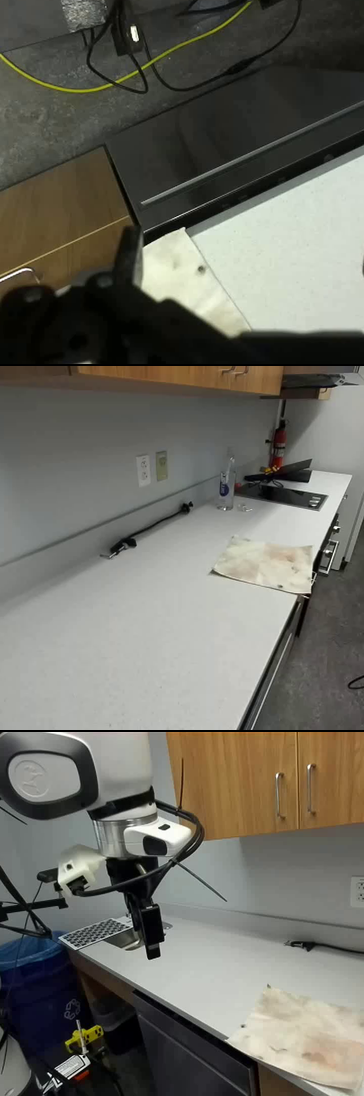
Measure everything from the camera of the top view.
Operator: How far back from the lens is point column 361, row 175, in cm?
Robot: 62.6
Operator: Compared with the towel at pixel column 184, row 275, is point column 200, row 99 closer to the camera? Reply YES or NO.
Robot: NO
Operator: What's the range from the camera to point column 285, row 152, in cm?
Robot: 70.9
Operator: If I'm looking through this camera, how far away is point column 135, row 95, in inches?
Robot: 54.6
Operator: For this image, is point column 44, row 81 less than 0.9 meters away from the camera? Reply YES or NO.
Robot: NO
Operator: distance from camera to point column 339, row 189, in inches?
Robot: 24.4
